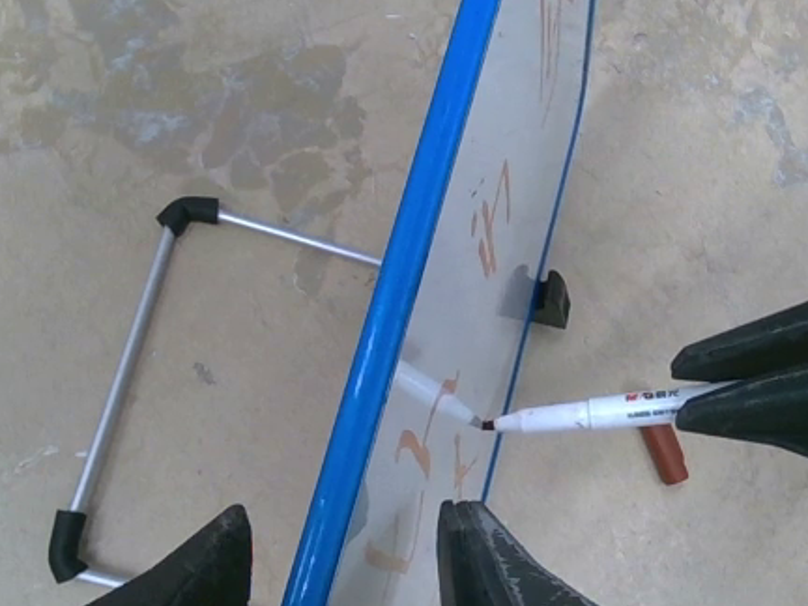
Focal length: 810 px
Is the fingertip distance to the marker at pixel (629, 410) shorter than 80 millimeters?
no
